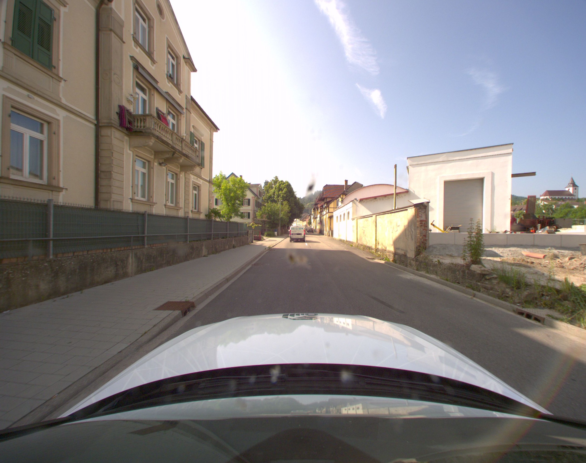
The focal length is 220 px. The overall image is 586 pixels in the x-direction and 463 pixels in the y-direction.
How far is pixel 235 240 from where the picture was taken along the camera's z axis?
15.5 meters

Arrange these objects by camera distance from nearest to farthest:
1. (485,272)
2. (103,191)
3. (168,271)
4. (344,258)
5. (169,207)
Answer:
(485,272) < (168,271) < (103,191) < (344,258) < (169,207)

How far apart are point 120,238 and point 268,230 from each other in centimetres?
3420

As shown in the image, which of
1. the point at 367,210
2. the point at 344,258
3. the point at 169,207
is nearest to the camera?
the point at 344,258

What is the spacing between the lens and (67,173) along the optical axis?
758cm

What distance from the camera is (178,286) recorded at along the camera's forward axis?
538 centimetres

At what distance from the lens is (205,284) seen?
5667 millimetres

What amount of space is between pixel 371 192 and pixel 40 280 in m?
31.3

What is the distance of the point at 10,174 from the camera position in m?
6.10

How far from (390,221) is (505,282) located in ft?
20.6

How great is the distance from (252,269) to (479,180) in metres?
17.1

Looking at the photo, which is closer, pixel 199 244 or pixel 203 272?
pixel 203 272

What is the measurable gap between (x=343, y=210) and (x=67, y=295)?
22.5 metres

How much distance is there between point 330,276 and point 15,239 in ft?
22.6

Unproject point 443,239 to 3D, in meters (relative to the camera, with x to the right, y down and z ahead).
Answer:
(5.79, 0.35, 8.67)

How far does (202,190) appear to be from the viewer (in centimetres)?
1795

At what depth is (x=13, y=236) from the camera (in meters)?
3.74

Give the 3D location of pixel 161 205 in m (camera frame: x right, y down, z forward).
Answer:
(-7.42, -1.34, 11.95)

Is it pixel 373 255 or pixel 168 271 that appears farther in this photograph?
pixel 373 255

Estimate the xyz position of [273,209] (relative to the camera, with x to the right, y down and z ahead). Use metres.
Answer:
(-4.24, -3.80, 40.22)

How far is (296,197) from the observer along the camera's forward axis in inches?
2267

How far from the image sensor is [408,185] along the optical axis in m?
17.4

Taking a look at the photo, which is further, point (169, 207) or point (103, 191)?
point (169, 207)
